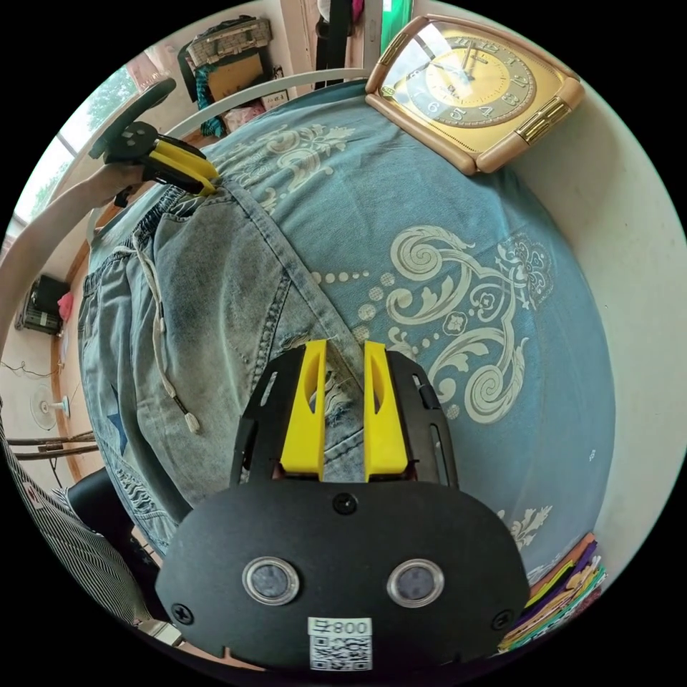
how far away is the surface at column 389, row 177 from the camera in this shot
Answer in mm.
199
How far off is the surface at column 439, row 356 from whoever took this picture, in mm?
178
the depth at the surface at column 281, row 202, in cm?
20
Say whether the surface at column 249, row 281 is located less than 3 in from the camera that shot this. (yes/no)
No
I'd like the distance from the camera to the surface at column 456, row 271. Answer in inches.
7
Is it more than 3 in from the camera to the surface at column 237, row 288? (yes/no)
Yes
